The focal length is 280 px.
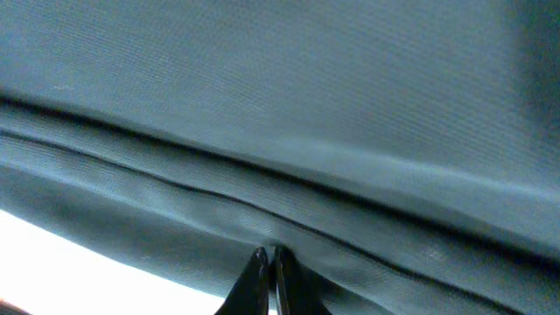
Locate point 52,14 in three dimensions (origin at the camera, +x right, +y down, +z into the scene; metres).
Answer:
(-0.060, -0.038, 0.075)

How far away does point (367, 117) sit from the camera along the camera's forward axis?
0.212 feet

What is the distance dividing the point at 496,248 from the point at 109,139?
12.3cm

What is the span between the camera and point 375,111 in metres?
0.063

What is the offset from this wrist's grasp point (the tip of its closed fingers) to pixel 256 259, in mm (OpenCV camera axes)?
(-6, -6, -15)

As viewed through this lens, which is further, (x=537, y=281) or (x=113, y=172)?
(x=113, y=172)

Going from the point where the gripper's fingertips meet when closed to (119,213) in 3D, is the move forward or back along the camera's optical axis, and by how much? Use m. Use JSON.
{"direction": "forward", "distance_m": 0.022}

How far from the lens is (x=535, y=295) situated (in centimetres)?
7.5

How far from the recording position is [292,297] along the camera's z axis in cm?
6.1

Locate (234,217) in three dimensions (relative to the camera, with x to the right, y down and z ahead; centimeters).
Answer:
(-1.4, 2.0, 9.5)

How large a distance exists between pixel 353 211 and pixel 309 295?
3.0 centimetres

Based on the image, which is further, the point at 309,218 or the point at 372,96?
the point at 309,218

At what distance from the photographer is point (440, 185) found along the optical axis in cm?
7.1

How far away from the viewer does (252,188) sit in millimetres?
88

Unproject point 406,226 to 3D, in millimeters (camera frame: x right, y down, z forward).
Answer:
(37, 20, 80)

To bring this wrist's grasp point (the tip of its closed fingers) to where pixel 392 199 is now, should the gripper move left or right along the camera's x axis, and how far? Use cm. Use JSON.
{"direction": "right", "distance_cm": 3.2}

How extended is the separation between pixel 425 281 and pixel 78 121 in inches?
4.94

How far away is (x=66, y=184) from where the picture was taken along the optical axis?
114mm

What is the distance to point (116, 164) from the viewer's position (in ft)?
0.335

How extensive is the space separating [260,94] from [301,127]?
0.043 feet

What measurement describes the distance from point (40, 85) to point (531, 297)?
0.523ft

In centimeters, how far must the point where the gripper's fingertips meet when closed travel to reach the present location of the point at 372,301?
3.5

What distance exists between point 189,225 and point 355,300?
2.59 inches

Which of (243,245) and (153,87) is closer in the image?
(153,87)

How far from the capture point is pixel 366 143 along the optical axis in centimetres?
6.9
